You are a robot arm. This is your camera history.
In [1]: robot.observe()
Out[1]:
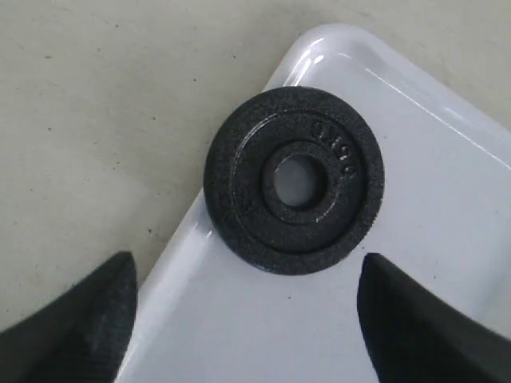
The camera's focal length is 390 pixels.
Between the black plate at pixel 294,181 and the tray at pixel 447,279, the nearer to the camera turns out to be the black plate.
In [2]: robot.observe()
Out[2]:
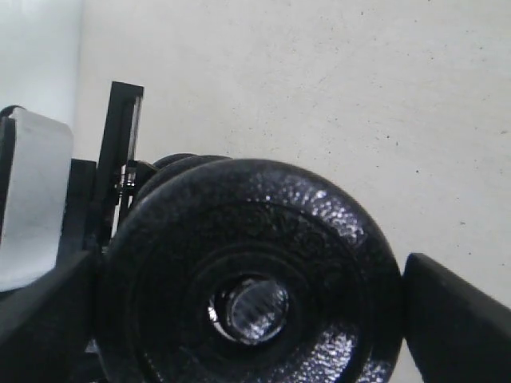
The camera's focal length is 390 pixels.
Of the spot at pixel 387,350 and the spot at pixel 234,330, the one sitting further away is the spot at pixel 387,350.
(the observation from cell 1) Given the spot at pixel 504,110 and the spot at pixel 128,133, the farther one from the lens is the spot at pixel 504,110.
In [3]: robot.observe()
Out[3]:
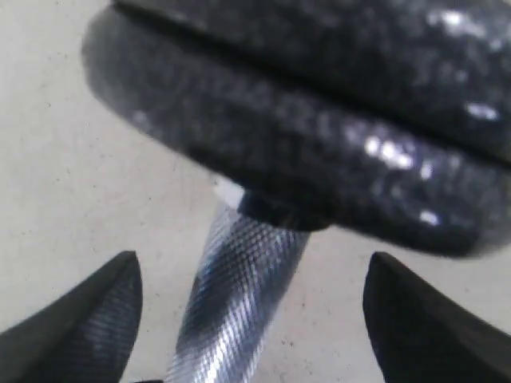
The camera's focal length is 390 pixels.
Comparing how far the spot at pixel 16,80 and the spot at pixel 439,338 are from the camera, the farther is the spot at pixel 16,80.
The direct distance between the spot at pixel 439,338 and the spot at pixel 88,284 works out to 77 mm.
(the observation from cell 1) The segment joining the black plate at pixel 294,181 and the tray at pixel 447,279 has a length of 108 mm.
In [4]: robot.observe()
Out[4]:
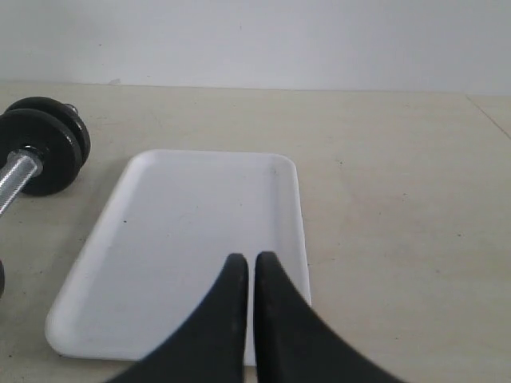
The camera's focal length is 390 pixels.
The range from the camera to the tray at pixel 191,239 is 370 mm.
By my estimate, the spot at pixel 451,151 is 517 mm from the camera.
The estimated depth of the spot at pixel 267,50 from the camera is 625 mm.
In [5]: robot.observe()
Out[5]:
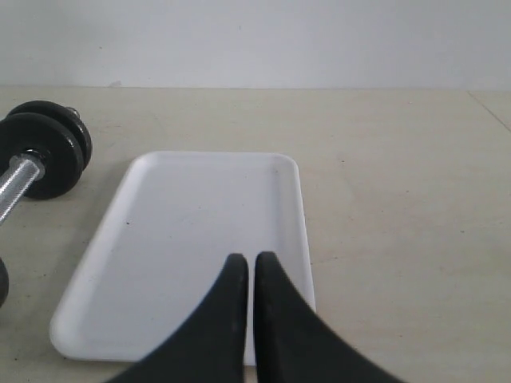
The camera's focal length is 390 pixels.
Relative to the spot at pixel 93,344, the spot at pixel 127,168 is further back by 185 mm.
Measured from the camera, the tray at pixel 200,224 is 389 mm away.
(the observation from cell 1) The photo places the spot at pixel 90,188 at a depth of 191 mm.
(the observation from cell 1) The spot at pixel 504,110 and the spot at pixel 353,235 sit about 119 mm from each other.
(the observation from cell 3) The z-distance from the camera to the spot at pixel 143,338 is 203 mm.
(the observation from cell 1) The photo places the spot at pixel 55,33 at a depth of 190 mm.
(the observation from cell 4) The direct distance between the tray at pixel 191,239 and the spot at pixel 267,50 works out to 371 mm.
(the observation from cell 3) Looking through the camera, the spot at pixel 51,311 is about 81 mm away.
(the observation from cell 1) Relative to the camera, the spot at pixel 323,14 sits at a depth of 212 mm.
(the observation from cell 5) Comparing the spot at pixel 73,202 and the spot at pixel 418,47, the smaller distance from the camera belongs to the spot at pixel 73,202.
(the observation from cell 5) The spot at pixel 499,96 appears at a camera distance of 651 mm.
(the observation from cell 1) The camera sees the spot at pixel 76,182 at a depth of 190 mm.
